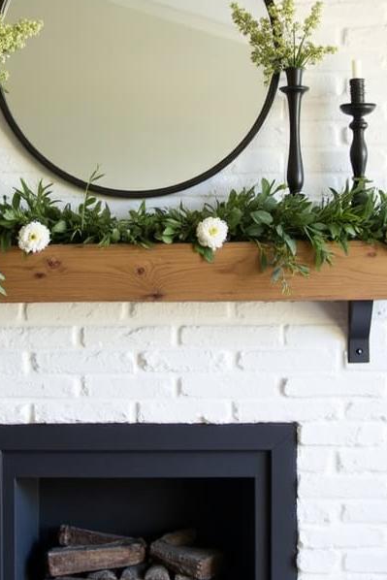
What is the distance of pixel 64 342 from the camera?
2617 mm

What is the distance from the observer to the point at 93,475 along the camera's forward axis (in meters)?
2.65

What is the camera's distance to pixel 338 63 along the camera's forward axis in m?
2.62

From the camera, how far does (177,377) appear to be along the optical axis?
2630 mm

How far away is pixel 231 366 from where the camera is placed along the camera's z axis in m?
2.63

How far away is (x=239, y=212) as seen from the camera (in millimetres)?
2447

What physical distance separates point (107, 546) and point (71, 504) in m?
0.18

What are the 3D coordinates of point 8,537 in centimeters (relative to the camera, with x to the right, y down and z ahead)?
(-47, 63, 264)

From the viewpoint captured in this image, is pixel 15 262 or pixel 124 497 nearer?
pixel 15 262

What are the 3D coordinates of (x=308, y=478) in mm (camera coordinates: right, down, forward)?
(289, 475, 2650)

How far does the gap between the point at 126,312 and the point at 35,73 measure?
0.65 metres

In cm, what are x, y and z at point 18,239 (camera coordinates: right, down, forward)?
(-41, -12, 238)

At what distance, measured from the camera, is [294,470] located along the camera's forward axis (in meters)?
2.65

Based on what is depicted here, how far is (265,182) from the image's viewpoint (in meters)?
2.50

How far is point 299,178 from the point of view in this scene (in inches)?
98.8

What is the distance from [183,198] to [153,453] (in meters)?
0.65

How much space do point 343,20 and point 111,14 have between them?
592 millimetres

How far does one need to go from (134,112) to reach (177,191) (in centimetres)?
23

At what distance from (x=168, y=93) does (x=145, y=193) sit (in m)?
0.26

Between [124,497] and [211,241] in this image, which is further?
[124,497]
